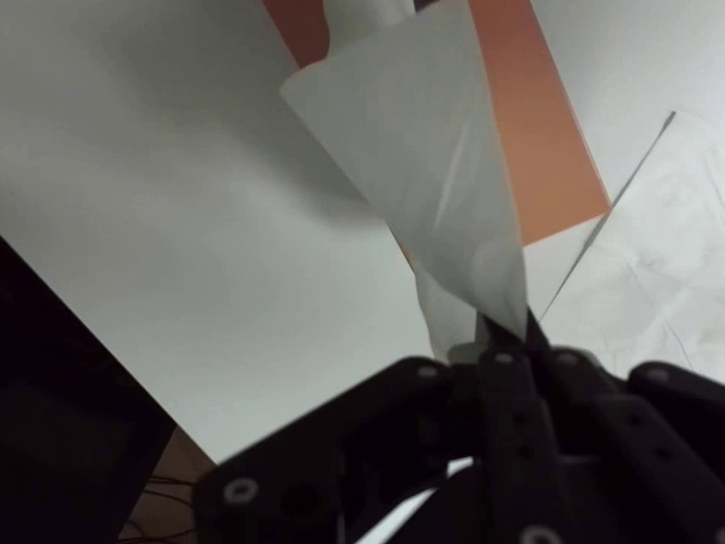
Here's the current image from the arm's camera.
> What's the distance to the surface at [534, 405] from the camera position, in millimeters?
99mm
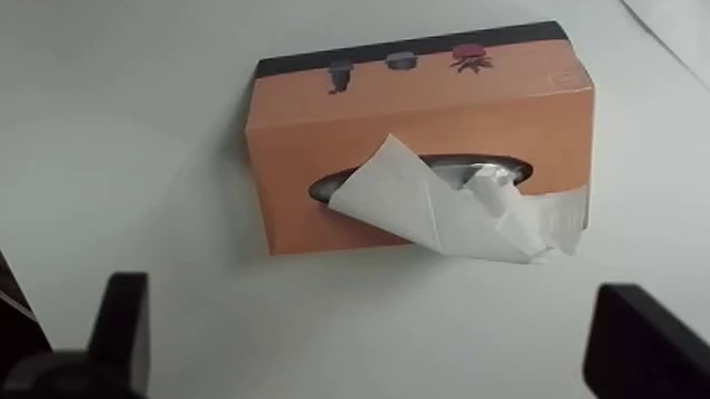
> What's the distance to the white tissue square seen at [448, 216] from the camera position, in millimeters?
543mm
